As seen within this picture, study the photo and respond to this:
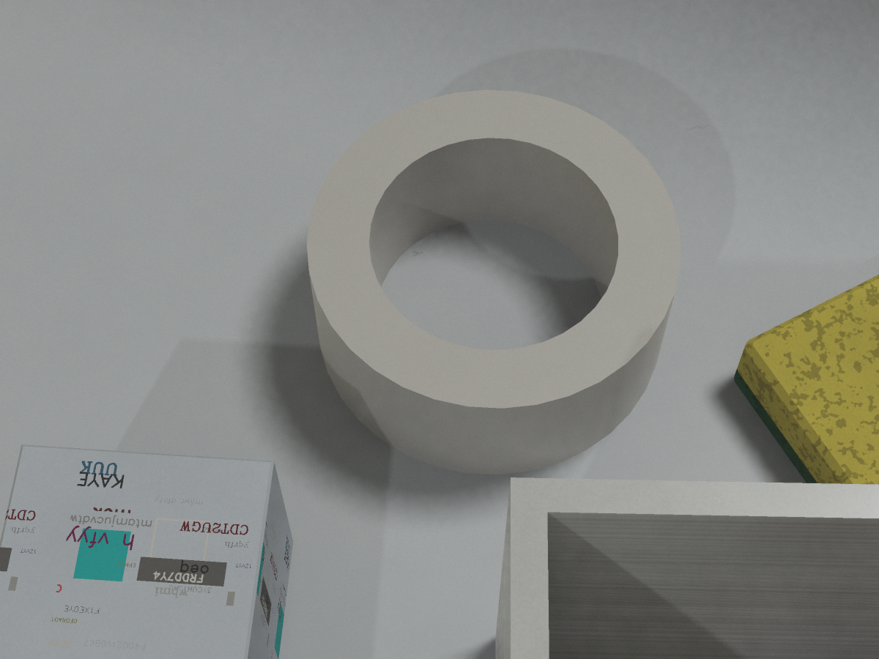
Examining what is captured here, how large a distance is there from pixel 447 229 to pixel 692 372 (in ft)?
0.318

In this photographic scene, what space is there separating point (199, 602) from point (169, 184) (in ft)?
0.612

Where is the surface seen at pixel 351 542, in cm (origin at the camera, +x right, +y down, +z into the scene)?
(-2.7, 6.5, 47.6)

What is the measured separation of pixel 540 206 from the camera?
51.7cm

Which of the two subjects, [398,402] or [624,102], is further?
[624,102]

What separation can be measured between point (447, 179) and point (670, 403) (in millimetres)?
103

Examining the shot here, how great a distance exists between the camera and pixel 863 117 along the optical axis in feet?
1.813

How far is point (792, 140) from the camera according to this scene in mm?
548

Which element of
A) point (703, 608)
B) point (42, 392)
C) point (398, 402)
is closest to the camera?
point (703, 608)

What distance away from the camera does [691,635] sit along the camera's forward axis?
0.429 m

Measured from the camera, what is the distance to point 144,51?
1.862ft

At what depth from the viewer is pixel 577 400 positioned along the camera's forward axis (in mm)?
452

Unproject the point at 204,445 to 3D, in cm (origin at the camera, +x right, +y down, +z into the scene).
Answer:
(-7.5, 3.7, 49.2)

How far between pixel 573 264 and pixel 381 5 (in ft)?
0.431

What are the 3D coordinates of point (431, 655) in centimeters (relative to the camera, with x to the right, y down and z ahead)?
(-0.2, 9.7, 45.9)

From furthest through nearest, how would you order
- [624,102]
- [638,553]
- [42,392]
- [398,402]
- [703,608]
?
[624,102], [42,392], [398,402], [703,608], [638,553]

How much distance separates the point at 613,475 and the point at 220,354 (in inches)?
5.25

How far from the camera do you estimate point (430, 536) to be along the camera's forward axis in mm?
477

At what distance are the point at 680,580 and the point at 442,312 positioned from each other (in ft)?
0.507

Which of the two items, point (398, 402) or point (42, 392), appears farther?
point (42, 392)

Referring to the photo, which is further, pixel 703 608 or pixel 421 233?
pixel 421 233

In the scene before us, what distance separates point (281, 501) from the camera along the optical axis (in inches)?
17.41

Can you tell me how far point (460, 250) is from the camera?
1.726 feet
